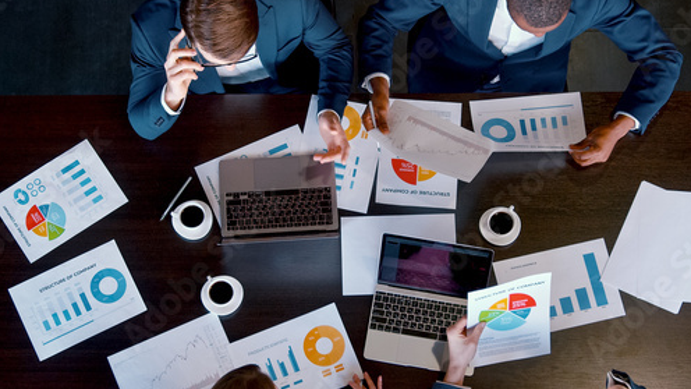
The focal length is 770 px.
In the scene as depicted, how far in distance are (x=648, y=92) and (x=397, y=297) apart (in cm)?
85

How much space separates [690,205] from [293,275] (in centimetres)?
102

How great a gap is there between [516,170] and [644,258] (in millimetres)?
381

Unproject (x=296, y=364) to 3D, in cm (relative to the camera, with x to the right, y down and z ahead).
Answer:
(-12, 41, 185)

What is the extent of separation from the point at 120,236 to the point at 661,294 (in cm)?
135

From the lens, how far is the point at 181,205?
191 centimetres

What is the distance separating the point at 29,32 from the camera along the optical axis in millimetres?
2919

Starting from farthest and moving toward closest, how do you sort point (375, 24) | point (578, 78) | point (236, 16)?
point (578, 78), point (375, 24), point (236, 16)

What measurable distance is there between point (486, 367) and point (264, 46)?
1.05 meters

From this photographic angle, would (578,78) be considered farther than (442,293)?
Yes

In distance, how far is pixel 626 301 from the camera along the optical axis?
6.23 ft

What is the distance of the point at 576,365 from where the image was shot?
1.86 m

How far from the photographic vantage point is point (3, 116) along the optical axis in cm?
203

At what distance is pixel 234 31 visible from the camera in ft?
6.01

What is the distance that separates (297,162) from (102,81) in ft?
4.12

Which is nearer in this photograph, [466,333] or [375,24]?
[466,333]

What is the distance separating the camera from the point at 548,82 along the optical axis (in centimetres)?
238

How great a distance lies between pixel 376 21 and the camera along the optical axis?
7.47 feet

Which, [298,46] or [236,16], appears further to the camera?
[298,46]

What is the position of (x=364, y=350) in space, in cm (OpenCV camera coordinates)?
(5, 38, 186)

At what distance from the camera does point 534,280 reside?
1818 millimetres

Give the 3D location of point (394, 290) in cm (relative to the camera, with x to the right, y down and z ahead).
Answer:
(12, 24, 190)

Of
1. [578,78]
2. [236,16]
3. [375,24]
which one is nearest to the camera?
[236,16]
